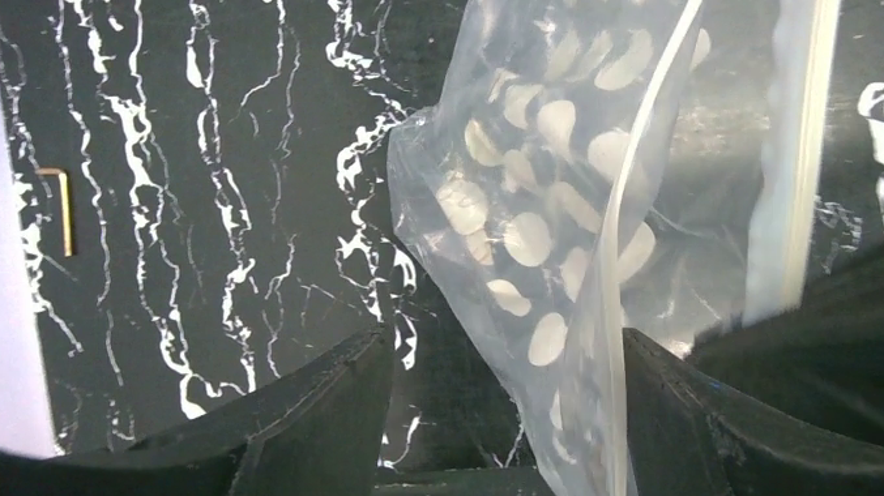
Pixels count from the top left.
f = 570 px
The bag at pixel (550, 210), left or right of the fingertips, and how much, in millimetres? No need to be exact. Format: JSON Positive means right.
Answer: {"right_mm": 26}
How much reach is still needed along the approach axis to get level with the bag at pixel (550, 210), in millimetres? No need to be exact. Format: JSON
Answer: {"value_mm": 167}
